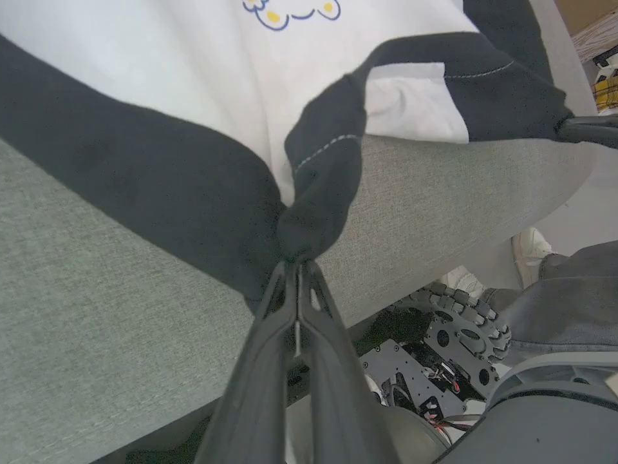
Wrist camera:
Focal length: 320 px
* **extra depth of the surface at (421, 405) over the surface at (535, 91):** 25.0 centimeters
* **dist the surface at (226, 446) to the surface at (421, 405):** 47.1 centimeters
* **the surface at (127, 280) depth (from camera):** 12.9 centimeters
